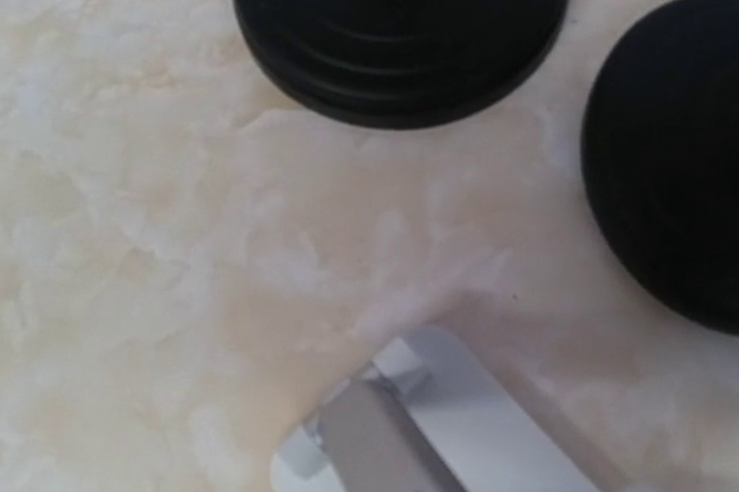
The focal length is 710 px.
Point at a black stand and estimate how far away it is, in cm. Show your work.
Location: (393, 13)
Edge pixels: (237, 13), (563, 13)
Span in pixels = 563 - 237 = 326 px
Physical span ~ 10.5 cm
Distance from the camera = focal length * physical span / span in pixels = 710 * 10.5 / 326 = 22.9 cm
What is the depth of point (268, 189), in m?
0.21
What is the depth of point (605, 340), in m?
0.20
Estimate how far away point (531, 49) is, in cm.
21.1
